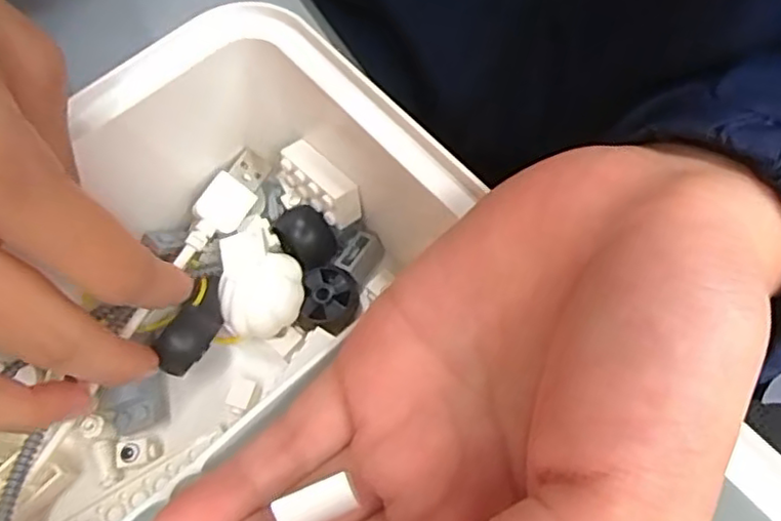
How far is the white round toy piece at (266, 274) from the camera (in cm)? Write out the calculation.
Endpoints: (258, 216), (258, 340)
Physical size ≈ 4.3 cm
Size in the image = 340 - 216 = 124 px
Focal length ≈ 670 px
Depth = focal length × physical size / size in the image = 670 × 4.3 / 124 = 23.2 cm
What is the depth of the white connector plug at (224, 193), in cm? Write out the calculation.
Endpoints: (262, 157), (192, 245)
Physical size ≈ 3.9 cm
Size in the image = √((262 - 192)² + (245 - 157)²) = 112 px
Depth = focal length × physical size / size in the image = 670 × 3.9 / 112 = 23.3 cm
